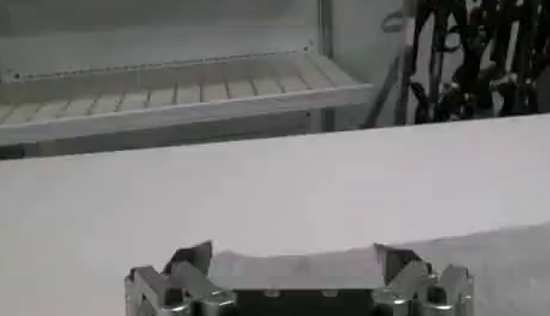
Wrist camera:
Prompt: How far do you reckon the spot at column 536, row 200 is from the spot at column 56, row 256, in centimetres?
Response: roughly 39.6 cm

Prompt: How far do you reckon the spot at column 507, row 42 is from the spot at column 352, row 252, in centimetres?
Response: roughly 96.1 cm

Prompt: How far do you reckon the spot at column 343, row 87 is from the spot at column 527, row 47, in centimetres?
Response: roughly 57.1 cm

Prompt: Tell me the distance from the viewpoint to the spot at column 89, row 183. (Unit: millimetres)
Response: 401 mm from the camera.

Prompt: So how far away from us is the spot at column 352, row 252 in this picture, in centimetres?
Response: The spot at column 352, row 252 sits about 29.3 cm away.

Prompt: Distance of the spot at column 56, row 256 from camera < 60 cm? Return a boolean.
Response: true

